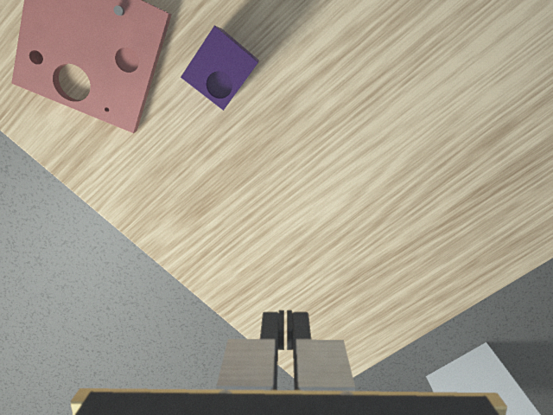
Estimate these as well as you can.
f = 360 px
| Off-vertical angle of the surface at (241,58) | 90° |
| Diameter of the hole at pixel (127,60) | 2.9 cm |
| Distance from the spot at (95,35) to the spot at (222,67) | 17.0 cm |
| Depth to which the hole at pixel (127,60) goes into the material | 0.7 cm |
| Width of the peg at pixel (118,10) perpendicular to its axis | 1.0 cm |
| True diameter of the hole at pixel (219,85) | 3.0 cm |
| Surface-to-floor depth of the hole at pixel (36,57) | 1.3 cm |
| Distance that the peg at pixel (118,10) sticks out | 0.7 cm |
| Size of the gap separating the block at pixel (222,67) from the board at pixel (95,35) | 4.4 cm |
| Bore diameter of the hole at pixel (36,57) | 1.6 cm |
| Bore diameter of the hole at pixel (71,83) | 4.6 cm |
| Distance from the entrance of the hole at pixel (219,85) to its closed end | 0.9 cm |
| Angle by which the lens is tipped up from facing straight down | 24° |
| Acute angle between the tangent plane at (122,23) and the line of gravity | 90° |
